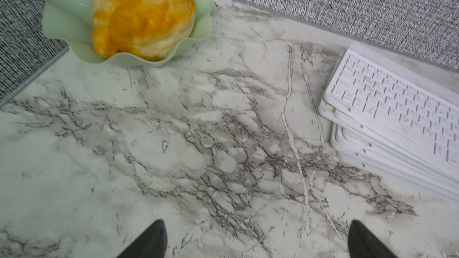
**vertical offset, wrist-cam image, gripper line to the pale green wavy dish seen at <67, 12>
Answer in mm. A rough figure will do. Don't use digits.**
up by sixty-six millimetres

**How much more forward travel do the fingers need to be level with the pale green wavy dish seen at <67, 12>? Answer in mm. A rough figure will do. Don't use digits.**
two hundred fifty-nine millimetres

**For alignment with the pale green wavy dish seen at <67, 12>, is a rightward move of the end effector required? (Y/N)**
N

